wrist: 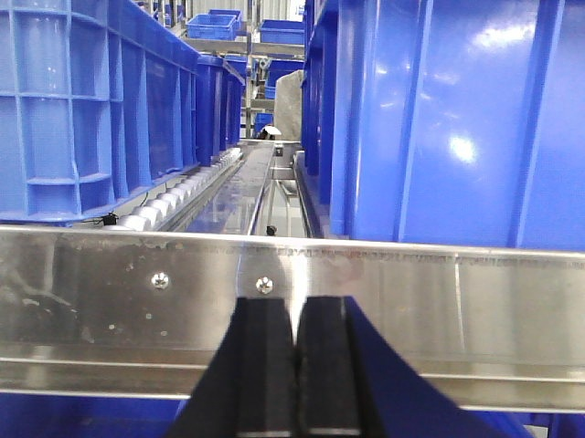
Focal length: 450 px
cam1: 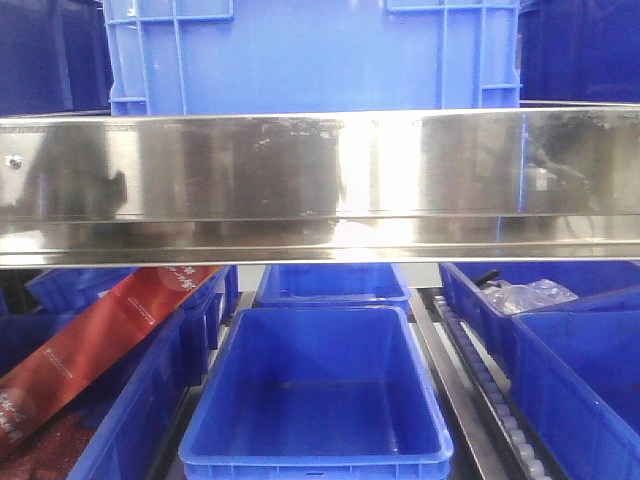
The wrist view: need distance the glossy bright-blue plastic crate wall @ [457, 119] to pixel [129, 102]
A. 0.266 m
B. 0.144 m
A
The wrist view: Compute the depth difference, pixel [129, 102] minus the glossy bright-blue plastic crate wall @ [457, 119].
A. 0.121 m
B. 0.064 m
A
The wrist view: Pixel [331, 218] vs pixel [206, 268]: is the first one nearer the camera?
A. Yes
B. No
B
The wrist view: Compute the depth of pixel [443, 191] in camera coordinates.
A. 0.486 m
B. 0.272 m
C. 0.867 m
B
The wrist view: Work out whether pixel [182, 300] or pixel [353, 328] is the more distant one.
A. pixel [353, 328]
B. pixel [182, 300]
B
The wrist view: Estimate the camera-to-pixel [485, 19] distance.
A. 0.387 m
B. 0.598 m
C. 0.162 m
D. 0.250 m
D
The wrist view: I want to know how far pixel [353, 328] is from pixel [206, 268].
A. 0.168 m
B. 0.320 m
A
